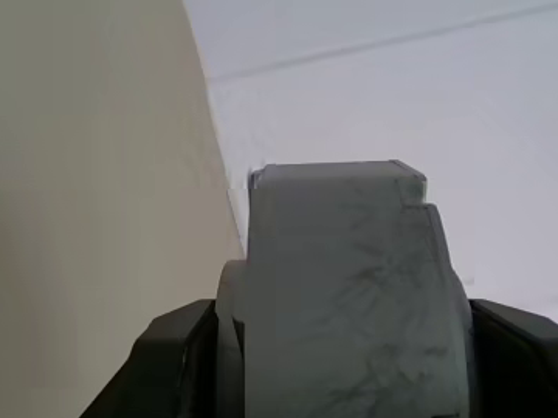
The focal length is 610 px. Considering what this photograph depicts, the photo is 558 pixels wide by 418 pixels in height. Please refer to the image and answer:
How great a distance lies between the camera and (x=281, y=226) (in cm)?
9.2

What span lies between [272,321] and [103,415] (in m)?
0.02

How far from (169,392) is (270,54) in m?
0.53

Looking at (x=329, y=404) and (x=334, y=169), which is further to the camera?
(x=334, y=169)

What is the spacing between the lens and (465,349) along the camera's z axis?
0.08 meters

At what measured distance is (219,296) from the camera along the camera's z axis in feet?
0.31

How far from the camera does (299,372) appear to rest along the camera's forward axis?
0.245ft

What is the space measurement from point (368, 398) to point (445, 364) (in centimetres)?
1.1

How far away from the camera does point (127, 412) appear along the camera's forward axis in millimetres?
66

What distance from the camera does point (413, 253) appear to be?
88 mm

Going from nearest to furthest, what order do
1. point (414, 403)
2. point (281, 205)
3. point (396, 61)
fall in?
point (414, 403) < point (281, 205) < point (396, 61)

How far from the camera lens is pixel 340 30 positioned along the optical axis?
1.877 ft

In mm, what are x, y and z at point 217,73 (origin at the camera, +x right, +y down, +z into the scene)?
(-56, -123, 571)

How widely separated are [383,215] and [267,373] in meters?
0.03

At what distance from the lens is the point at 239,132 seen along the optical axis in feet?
1.90

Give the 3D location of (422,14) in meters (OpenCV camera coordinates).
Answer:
(0.130, -0.175, 0.571)

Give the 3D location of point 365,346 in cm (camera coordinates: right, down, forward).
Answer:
(1.1, 1.7, 7.7)

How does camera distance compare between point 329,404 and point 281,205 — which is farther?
point 281,205

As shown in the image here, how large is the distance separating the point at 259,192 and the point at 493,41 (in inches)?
21.11

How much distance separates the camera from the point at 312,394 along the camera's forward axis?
0.07m

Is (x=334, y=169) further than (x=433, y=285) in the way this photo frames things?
Yes

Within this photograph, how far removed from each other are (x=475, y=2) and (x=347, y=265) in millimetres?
547

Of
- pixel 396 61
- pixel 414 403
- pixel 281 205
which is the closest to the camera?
pixel 414 403
